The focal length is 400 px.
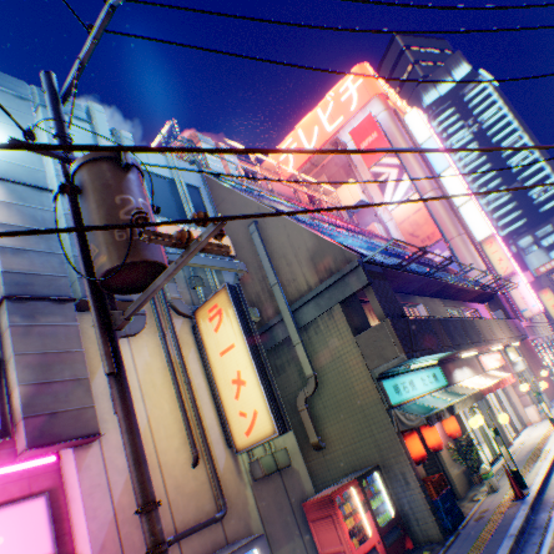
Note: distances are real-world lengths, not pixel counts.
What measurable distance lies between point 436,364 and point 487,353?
6.66 m

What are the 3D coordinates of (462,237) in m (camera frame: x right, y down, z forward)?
(14.55, -3.04, 29.93)

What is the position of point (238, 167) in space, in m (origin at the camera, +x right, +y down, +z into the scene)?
(-1.90, -5.82, 22.47)

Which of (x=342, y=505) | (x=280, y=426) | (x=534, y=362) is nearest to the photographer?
(x=280, y=426)

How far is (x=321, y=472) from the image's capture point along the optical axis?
11.4 metres

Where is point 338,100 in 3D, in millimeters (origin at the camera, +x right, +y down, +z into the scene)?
(6133, -16740, 38949)

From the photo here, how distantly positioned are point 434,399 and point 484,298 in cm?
1442

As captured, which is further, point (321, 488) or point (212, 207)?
point (212, 207)

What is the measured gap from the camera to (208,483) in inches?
308

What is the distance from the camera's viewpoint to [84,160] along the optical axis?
17.2 ft

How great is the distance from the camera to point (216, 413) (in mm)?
8830

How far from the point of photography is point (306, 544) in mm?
8397

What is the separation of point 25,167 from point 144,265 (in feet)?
17.8

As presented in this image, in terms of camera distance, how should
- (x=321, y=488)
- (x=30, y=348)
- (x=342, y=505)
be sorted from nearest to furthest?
(x=30, y=348) → (x=342, y=505) → (x=321, y=488)

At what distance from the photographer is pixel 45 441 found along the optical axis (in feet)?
20.1

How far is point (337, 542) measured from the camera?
8.14m

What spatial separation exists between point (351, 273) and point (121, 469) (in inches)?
285

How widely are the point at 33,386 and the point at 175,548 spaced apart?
3566 mm

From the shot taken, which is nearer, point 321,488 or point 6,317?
point 6,317

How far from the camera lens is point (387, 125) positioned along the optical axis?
3517cm

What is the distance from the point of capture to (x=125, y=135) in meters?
11.7

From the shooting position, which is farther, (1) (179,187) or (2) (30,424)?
(1) (179,187)

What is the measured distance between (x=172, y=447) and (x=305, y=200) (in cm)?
2273
